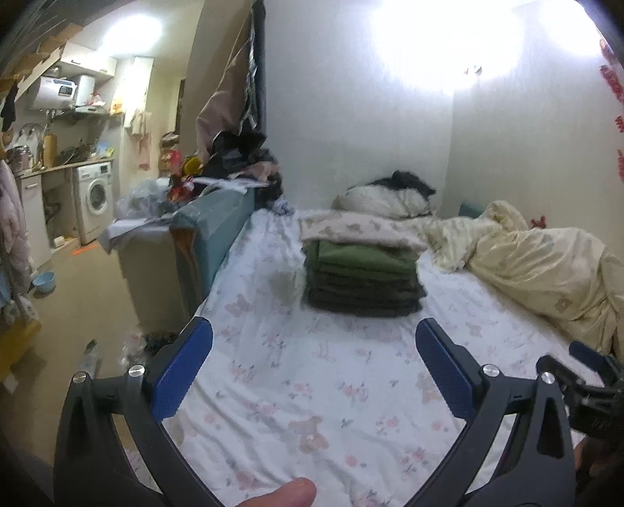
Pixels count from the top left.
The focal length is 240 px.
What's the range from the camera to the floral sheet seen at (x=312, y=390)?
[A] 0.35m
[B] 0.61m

A

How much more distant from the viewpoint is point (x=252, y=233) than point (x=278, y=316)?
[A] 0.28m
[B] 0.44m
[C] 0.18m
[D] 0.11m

B

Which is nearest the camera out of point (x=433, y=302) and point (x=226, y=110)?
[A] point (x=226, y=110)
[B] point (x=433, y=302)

B

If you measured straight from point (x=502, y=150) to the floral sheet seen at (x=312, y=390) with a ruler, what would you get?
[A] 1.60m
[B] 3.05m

A

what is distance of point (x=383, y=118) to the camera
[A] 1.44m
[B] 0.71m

A

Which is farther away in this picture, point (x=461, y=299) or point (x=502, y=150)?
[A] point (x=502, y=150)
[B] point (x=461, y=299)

A

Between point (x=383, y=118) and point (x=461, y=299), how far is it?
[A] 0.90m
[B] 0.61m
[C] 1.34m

C

